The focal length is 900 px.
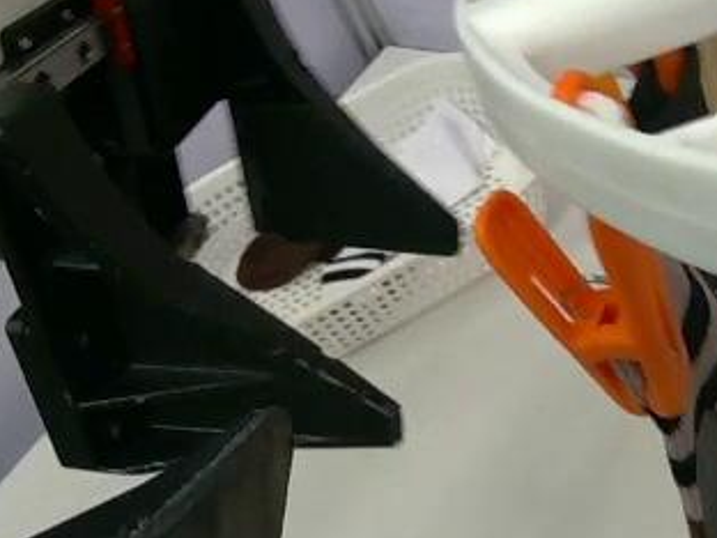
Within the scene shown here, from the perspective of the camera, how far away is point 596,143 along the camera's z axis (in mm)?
124

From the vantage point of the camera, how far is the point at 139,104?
26.5cm

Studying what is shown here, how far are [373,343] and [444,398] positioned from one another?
95mm

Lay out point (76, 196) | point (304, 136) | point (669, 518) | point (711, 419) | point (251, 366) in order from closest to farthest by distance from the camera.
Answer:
point (711, 419) < point (76, 196) < point (251, 366) < point (304, 136) < point (669, 518)

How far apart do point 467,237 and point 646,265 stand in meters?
0.575

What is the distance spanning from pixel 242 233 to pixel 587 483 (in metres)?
0.449

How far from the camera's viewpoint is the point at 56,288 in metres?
0.221

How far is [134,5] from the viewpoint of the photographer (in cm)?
25.7

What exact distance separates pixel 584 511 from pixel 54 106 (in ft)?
1.578

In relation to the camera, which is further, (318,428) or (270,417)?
(318,428)

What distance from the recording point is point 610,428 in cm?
62.0

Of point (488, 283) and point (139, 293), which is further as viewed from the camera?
point (488, 283)

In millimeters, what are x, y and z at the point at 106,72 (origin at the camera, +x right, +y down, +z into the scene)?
(-67, -53, 261)

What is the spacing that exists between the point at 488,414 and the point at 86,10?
0.486 meters

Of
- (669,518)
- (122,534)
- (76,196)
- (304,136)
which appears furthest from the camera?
(669,518)

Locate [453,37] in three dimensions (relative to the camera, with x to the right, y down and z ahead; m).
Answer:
(0.108, -0.256, 1.010)

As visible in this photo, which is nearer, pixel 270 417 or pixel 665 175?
pixel 665 175

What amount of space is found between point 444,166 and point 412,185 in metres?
0.547

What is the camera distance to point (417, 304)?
751 millimetres

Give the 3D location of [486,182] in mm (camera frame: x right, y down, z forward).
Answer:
(119, -80, 834)

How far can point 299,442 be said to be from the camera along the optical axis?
246 millimetres

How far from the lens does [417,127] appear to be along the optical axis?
2.930 feet

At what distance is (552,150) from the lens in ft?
0.445
